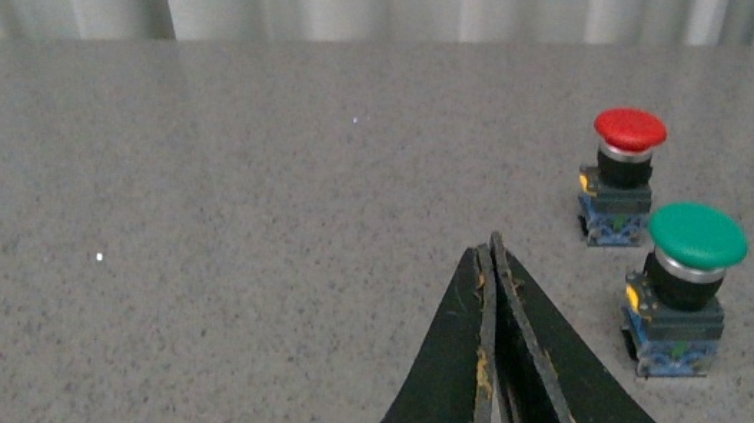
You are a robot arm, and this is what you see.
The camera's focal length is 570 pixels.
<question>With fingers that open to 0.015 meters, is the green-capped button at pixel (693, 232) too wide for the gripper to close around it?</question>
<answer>yes</answer>
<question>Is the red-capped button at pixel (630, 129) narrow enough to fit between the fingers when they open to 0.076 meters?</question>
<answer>yes</answer>
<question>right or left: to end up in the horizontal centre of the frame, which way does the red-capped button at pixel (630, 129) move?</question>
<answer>left</answer>
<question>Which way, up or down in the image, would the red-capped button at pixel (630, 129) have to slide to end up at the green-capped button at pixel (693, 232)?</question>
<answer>down</answer>
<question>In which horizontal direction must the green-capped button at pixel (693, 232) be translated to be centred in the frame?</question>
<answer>left</answer>
